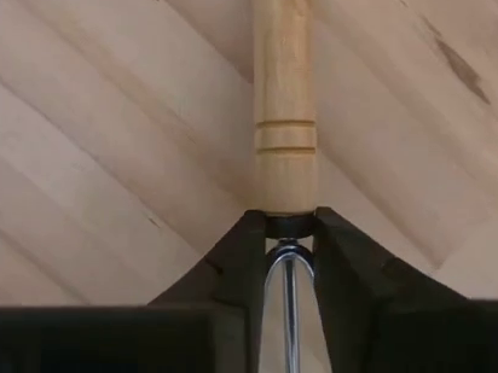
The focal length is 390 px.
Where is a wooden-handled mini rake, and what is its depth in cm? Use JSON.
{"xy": [281, 71], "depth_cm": 10.5}
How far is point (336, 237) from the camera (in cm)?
8.5
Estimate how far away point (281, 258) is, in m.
0.103
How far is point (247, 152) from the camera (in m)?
0.127
